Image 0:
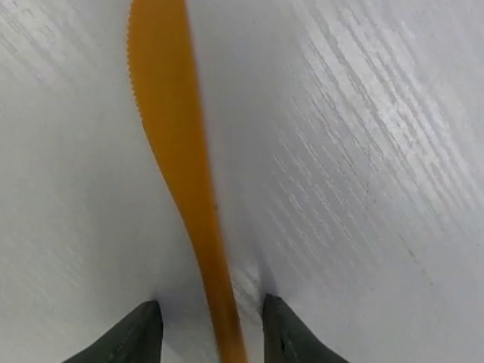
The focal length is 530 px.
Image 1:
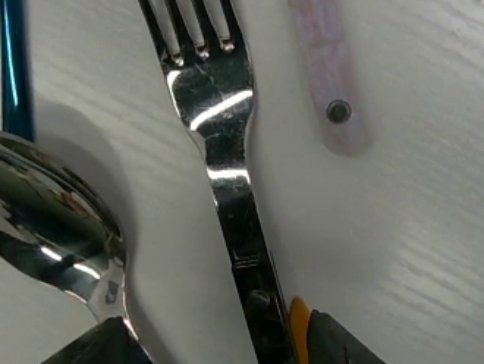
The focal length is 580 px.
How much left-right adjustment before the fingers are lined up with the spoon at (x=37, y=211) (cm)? left by 4.9
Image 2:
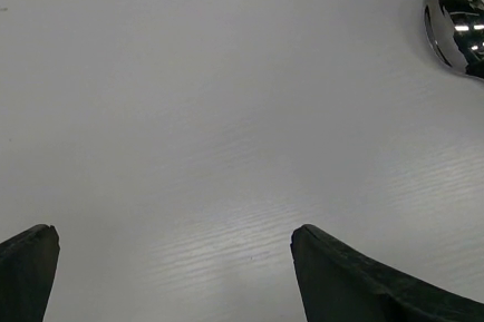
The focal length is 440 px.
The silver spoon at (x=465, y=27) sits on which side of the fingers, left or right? right
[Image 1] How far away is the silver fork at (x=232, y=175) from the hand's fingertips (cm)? 4.4
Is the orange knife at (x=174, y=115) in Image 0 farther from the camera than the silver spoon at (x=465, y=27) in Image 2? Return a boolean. False
